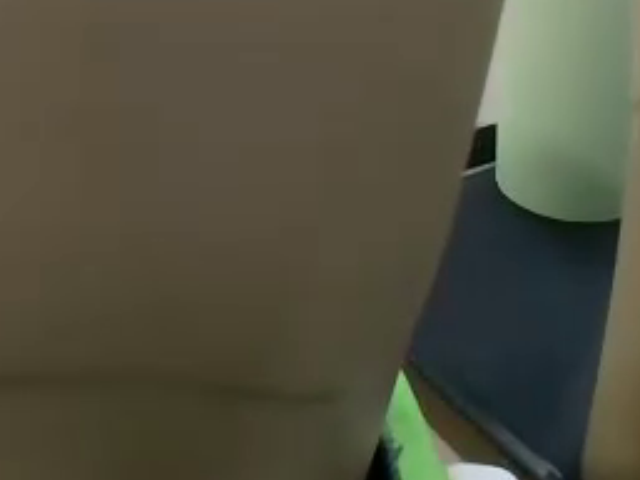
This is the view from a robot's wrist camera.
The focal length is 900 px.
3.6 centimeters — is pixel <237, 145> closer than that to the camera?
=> No
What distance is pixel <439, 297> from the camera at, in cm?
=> 30.3 centimeters, roughly.
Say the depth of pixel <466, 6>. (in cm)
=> About 6.7 centimeters.
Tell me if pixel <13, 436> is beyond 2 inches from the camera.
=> Yes
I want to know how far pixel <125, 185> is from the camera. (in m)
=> Maybe 0.062 meters.
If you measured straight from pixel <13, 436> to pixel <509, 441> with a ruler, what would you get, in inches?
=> roughly 6.7 inches
